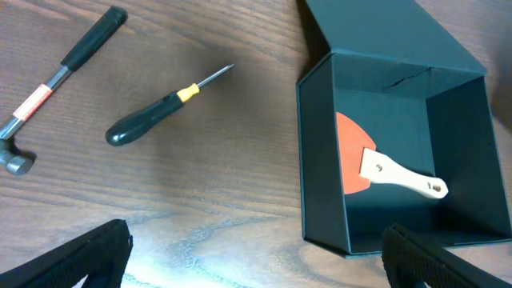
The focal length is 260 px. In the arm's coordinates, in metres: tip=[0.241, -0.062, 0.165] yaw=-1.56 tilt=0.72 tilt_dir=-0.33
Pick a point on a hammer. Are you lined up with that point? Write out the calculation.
Hammer: pixel (17, 162)
Spot straight below the gripper: (206, 214)
Offset right in the picture: about -0.162 m
Offset up in the picture: about 0.044 m
Picture right, in the arm's axes = (cos(yaw), sin(yaw)) = (cos(-1.56), sin(-1.56)) = (0.011, -1.000)
Picture up, in the arm's axes = (-sin(yaw), cos(yaw)) = (1.000, 0.011)
Move = offset right * picture right + offset up * picture up = -0.162 * (0.011, -1.000) + 0.044 * (1.000, 0.011) = (0.042, 0.162) m
New position = tip + move = (0.241, -0.062) + (0.042, 0.162) = (0.283, 0.100) m
Distance to move = sqrt(0.042^2 + 0.162^2) = 0.167 m
Lined up (within 0.02 m)? 0.167 >= 0.02, so no
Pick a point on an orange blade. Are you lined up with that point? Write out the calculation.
Orange blade: pixel (354, 140)
Spot straight below the gripper: (206, 214)
Offset right in the picture: about 0.167 m
Offset up in the picture: about 0.085 m
Picture right, in the arm's axes = (cos(yaw), sin(yaw)) = (cos(-1.56), sin(-1.56)) = (0.011, -1.000)
Picture up, in the arm's axes = (-sin(yaw), cos(yaw)) = (1.000, 0.011)
Move = offset right * picture right + offset up * picture up = 0.167 * (0.011, -1.000) + 0.085 * (1.000, 0.011) = (0.087, -0.166) m
New position = tip + move = (0.241, -0.062) + (0.087, -0.166) = (0.328, -0.228) m
Distance to move = sqrt(0.087^2 + (-0.166)^2) = 0.187 m
Lined up (within 0.02 m)? 0.187 >= 0.02, so no
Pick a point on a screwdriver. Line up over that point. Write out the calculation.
Screwdriver: pixel (129, 129)
Spot straight below the gripper: (206, 214)
Offset right in the picture: about -0.076 m
Offset up in the picture: about 0.078 m
Picture right, in the arm's axes = (cos(yaw), sin(yaw)) = (cos(-1.56), sin(-1.56)) = (0.011, -1.000)
Picture up, in the arm's axes = (-sin(yaw), cos(yaw)) = (1.000, 0.011)
Move = offset right * picture right + offset up * picture up = -0.076 * (0.011, -1.000) + 0.078 * (1.000, 0.011) = (0.077, 0.077) m
New position = tip + move = (0.241, -0.062) + (0.077, 0.077) = (0.318, 0.015) m
Distance to move = sqrt(0.077^2 + 0.077^2) = 0.109 m
Lined up already (within 0.02 m)? 0.109 >= 0.02, so no
